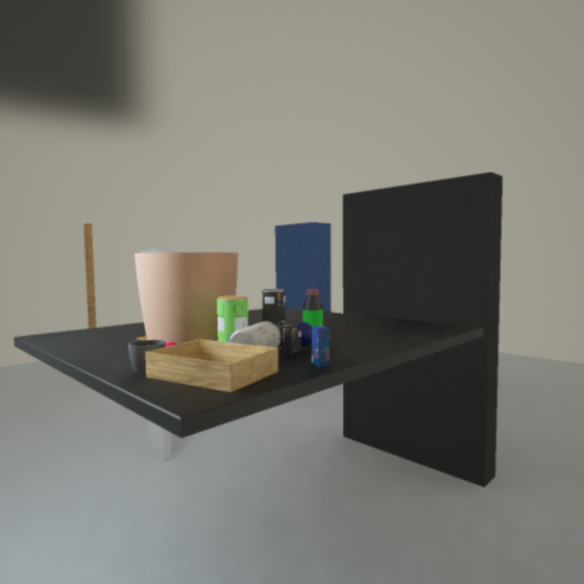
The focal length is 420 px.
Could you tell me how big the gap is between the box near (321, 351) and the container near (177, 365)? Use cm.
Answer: ~8.2 centimetres
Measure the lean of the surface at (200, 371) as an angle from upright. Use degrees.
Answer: ~0°
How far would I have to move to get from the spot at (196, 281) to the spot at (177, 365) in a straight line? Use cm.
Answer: ~29.8 centimetres
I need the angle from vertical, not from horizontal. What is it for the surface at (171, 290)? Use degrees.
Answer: ~5°
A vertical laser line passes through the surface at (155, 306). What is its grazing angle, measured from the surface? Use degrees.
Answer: ~7°
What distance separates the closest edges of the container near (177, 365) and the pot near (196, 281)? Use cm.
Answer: ~12.5 centimetres
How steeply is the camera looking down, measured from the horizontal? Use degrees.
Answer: ~4°
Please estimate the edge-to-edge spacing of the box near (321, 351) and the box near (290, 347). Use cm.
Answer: ~8.3 centimetres
